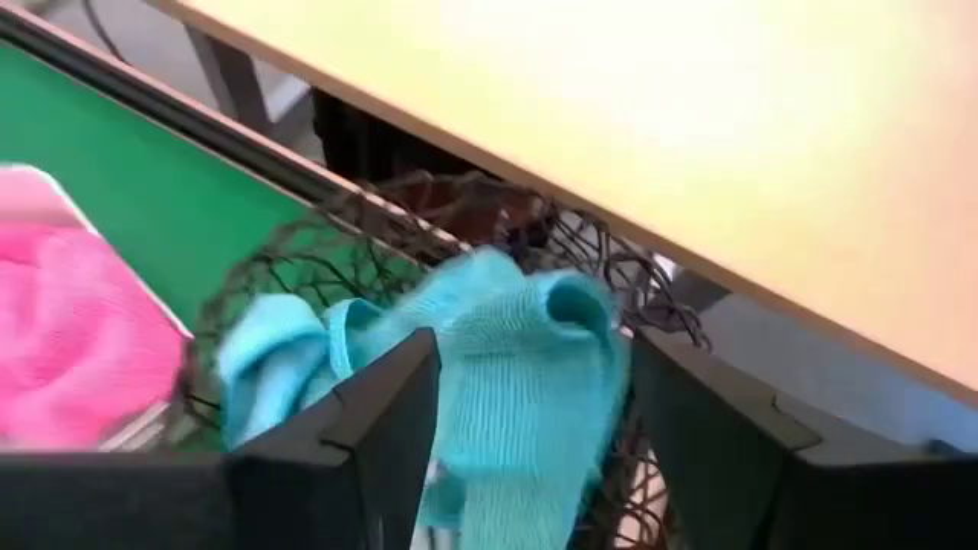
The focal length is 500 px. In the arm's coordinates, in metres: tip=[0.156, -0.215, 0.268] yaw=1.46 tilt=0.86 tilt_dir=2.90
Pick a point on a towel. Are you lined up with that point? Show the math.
Towel: at (89, 336)
Where the gripper would land, going straight down: (443, 478)
Offset right in the image ≈ -0.201 m
Offset up in the image ≈ 0.057 m
Image right, in the arm's axes = (cos(yaw), sin(yaw)) = (cos(1.46), sin(1.46)) = (0.111, 0.994)
Image up, in the arm's axes = (-sin(yaw), cos(yaw)) = (-0.994, 0.111)
Move = offset right × image right + offset up × image up = -0.201 × (0.111, 0.994) + 0.057 × (-0.994, 0.111) = (-0.079, -0.193) m
New position = tip + move = (0.156, -0.215) + (-0.079, -0.193) = (0.077, -0.408) m
Length of the move = √((-0.079)² + (-0.193)²) = 0.209 m
Lined up (within 0.02 m)? 0.209 ≥ 0.02, so no
